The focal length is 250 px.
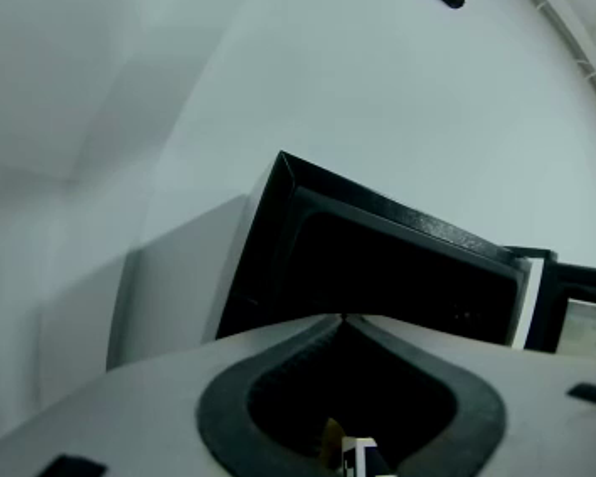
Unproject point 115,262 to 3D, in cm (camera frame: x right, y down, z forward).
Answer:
(-35.3, 5.8, 46.0)

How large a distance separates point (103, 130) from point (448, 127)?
0.893 metres

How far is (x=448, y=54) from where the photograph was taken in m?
0.613

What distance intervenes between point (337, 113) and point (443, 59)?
47.2 cm

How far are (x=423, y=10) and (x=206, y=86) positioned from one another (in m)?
0.762

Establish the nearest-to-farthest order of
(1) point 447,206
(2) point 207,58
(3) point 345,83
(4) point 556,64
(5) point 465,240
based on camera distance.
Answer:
(5) point 465,240, (2) point 207,58, (3) point 345,83, (1) point 447,206, (4) point 556,64

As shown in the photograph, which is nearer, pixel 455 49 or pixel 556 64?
pixel 455 49

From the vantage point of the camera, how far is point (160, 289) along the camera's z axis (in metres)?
0.506

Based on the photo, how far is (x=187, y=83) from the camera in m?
0.449

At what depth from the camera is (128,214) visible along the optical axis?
458 millimetres

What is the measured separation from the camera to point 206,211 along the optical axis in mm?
510

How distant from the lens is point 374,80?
56.5cm

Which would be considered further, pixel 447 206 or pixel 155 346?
pixel 447 206

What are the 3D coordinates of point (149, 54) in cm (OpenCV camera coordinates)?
(-32.6, -35.8, 41.1)

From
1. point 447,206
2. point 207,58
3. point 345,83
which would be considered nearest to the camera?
point 207,58

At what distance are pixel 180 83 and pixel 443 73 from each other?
766mm

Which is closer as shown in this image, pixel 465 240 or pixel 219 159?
pixel 465 240

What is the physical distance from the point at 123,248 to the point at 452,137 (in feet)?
2.950

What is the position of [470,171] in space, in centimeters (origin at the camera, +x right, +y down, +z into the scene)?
(55.9, -20.1, 68.8)

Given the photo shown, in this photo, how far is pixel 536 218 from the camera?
2.712 ft

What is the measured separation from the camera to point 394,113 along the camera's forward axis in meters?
0.594

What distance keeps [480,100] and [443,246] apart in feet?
2.668

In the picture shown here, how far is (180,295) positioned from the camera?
1.699 feet
